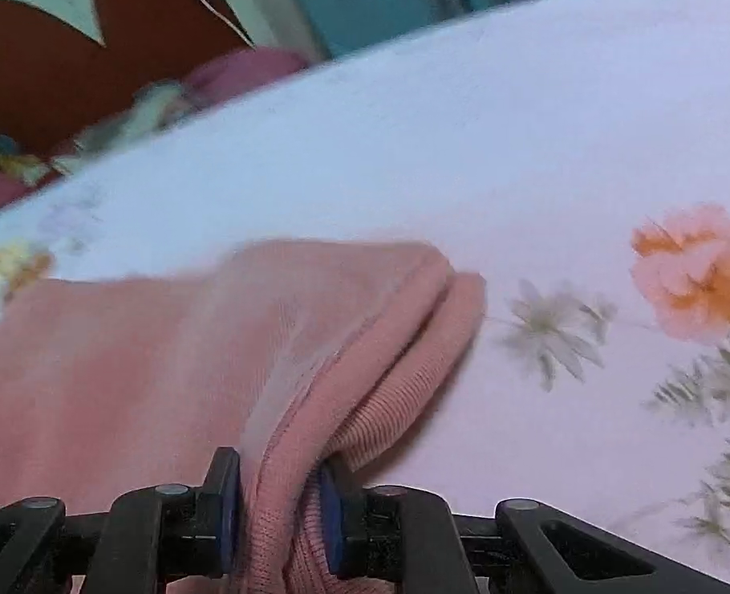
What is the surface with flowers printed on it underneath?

A pinkish-orange cloth

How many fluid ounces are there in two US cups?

Two US cups hold 16 US fluid ounces.

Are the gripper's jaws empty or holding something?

Holding something

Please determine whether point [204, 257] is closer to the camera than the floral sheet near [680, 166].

Nope

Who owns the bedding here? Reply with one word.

Unknown

